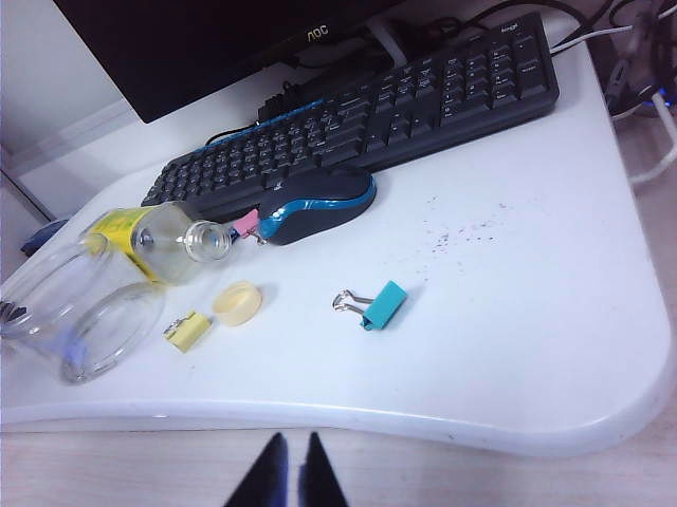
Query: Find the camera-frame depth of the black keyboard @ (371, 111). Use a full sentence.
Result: The camera depth at the black keyboard @ (371, 111) is 42.7 centimetres.
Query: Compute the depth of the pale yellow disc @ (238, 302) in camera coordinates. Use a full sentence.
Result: The picture puts the pale yellow disc @ (238, 302) at a depth of 31.8 centimetres.
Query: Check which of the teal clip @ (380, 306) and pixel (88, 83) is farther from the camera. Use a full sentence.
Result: Measured from the camera, the farther of the teal clip @ (380, 306) and pixel (88, 83) is pixel (88, 83).
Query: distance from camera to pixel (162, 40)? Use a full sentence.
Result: The z-distance from the camera to pixel (162, 40) is 52.0 centimetres.
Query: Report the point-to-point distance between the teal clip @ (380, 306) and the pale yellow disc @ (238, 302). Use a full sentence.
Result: A string stretched from the teal clip @ (380, 306) to the pale yellow disc @ (238, 302) would measure 11.3 centimetres.
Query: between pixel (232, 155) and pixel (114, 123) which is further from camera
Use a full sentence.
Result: Looking at pixel (232, 155) and pixel (114, 123), the one further back is pixel (114, 123).
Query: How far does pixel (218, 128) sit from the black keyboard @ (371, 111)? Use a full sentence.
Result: The distance from the black keyboard @ (371, 111) to pixel (218, 128) is 34.6 centimetres.
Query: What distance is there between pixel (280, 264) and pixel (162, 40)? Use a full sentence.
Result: Measured point to point, pixel (280, 264) and pixel (162, 40) are 32.7 centimetres apart.
